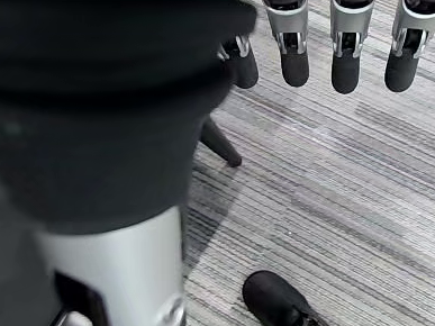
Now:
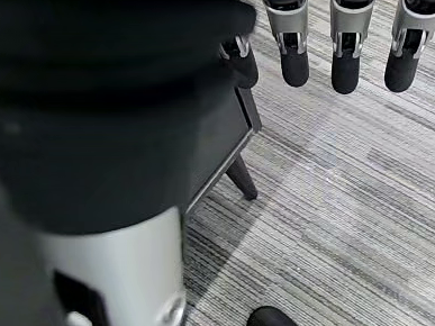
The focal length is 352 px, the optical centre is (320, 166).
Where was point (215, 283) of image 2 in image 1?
[206, 254]
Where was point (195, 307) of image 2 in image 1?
[187, 278]
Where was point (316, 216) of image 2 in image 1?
[305, 178]
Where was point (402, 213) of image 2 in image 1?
[394, 168]
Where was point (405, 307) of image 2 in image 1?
[400, 263]
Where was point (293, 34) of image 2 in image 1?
on the gripper
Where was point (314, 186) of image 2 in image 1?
[300, 147]
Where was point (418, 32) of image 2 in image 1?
on the gripper
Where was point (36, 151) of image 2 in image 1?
on the gripper
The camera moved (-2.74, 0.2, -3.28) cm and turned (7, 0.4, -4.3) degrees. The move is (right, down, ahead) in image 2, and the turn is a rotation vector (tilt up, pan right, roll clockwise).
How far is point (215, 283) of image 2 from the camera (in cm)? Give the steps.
Match in image 1: (206, 254)
Lens distortion: small
With the camera's turn undone = (206, 254) rotated by (-7, -0.4, 4.3) degrees = (191, 292)
Disparity in x = 191 - 215 = -24 px
Pixels from centre = 191 - 320 = -129 px
Depth = (focal length * move right - pixels from centre * move ahead) / disparity = (352 * (-2.74) - (-129) * (-3.28)) / (-24) = (-964.48 - 423.12) / (-24) = -1387.6 / (-24) = 57.8 cm
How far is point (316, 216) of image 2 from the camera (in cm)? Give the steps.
Match in image 1: (305, 178)
Lens distortion: small
With the camera's turn undone = (305, 178) rotated by (-7, -0.4, 4.3) degrees = (300, 220)
Disparity in x = 300 - 316 = -16 px
Pixels from centre = 300 - 320 = -20 px
Depth = (focal length * move right - pixels from centre * move ahead) / disparity = (352 * (-2.74) - (-20) * (-3.28)) / (-16) = (-964.48 - 65.6) / (-16) = -1030.08 / (-16) = 64.4 cm
